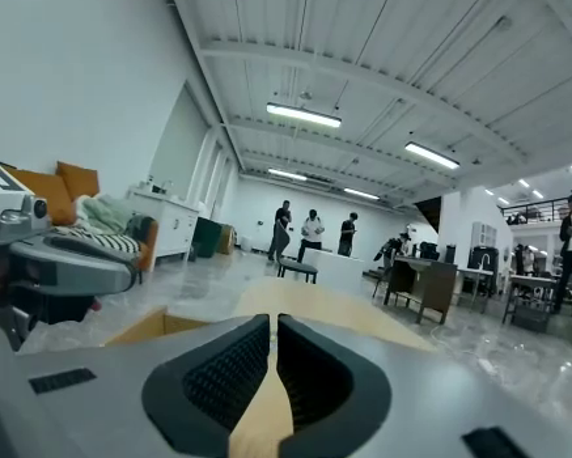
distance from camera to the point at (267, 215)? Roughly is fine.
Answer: Roughly 4.7 m.
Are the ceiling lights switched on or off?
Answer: Switched on.
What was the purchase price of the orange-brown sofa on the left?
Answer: The photo cannot show that.
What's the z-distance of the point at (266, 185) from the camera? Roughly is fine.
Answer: Roughly 4.7 m.
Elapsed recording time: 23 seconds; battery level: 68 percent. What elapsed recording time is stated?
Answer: 23 seconds.
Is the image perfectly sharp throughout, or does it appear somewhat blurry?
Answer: Somewhat blurry.
